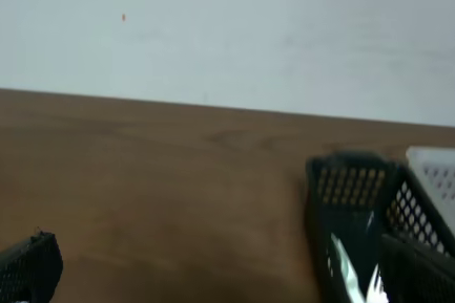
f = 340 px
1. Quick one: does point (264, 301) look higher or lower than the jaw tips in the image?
Lower
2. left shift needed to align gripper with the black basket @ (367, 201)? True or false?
False
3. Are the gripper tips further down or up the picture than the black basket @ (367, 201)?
Down
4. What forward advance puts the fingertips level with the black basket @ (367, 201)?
288 mm
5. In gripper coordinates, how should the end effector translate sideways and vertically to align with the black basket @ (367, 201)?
198 mm right / 207 mm down
